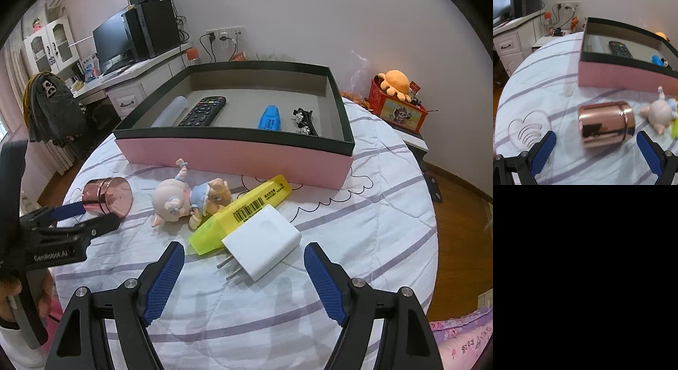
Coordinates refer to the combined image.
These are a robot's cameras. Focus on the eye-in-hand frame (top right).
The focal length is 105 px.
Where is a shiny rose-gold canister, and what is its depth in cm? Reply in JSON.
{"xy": [606, 124], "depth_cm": 8.9}
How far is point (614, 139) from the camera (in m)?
0.09
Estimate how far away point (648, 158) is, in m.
0.08
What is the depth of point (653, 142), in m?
0.08
